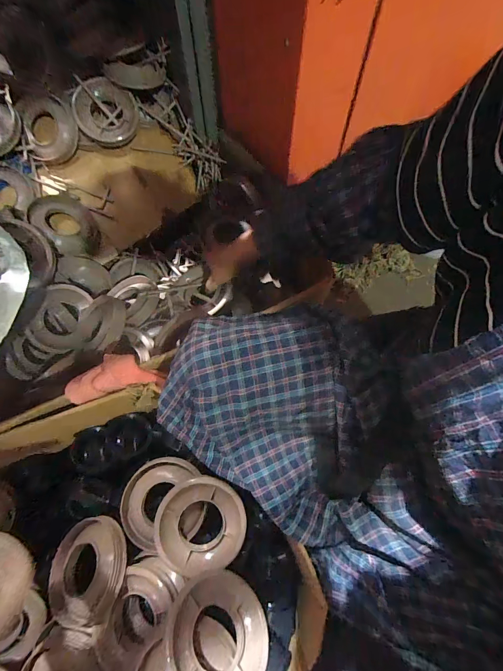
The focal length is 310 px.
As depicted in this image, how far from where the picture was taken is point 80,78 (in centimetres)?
62.2

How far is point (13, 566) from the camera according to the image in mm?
298

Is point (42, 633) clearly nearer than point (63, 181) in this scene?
Yes

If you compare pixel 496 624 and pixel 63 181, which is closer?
pixel 496 624

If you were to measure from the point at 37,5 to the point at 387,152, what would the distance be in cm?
73.4

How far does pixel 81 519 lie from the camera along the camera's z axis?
48.1 centimetres

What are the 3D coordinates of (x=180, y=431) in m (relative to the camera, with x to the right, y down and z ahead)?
(-0.095, 0.128, 0.416)

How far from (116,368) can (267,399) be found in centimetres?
22.2

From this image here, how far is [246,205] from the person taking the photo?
663mm

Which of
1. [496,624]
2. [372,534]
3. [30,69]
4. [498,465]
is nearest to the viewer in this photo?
[498,465]

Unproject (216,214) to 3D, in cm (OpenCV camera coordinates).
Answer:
(-7.7, -26.2, 67.5)

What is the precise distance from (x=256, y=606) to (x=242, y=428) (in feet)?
0.78

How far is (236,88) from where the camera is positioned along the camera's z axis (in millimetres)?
721

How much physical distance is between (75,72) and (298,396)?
0.75m

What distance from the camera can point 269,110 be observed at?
78.8 centimetres

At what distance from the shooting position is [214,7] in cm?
58.7

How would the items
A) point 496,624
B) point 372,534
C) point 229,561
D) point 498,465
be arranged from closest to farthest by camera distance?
point 498,465 → point 496,624 → point 372,534 → point 229,561

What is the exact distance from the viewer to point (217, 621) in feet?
1.29

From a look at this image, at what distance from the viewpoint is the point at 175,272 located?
0.67 m

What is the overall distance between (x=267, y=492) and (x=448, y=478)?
20.5cm

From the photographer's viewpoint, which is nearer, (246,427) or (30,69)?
(246,427)

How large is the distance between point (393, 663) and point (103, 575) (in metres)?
0.38

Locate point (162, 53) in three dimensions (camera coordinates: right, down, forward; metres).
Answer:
(-0.179, -0.568, 0.628)
